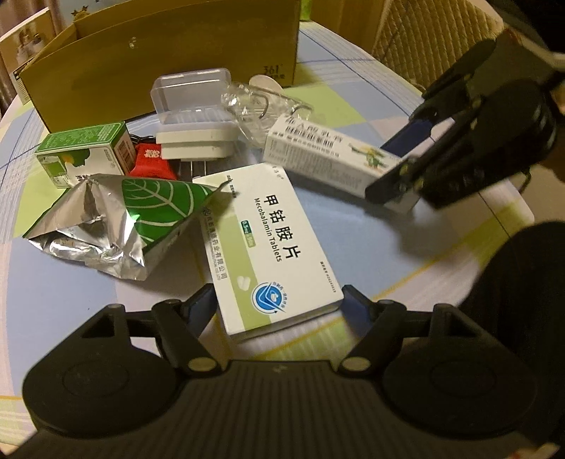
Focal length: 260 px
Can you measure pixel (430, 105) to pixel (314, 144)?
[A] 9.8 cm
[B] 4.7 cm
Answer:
[A]
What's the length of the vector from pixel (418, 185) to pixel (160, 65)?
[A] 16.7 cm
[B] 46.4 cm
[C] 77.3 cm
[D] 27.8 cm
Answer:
[D]
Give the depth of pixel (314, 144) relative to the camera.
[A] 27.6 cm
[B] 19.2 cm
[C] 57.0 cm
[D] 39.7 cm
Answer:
[B]
